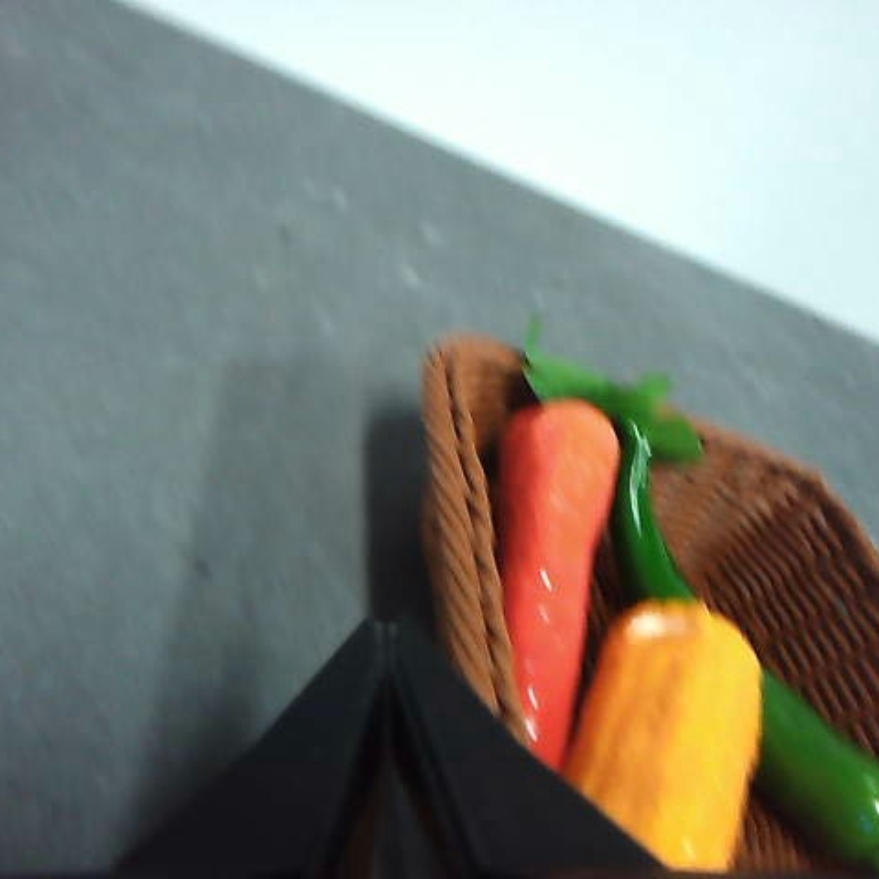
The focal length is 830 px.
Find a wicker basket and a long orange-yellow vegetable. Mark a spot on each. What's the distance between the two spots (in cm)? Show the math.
Wicker basket: pixel (766, 541), depth ≈ 35.7 cm
Long orange-yellow vegetable: pixel (663, 749), depth ≈ 21.2 cm
Gap across the image ≈ 9.7 cm
Depth gap = 35.7 - 21.2 = 14.5 cm
Distance = √(gap across the image² + depth gap²) = √(9.7² + 14.5²) = 17.4 cm
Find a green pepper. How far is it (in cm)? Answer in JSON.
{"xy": [839, 795], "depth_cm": 25.1}
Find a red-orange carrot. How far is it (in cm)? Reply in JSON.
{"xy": [559, 449], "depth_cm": 28.2}
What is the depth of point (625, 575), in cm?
31.2
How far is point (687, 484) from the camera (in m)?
0.35
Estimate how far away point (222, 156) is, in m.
0.50
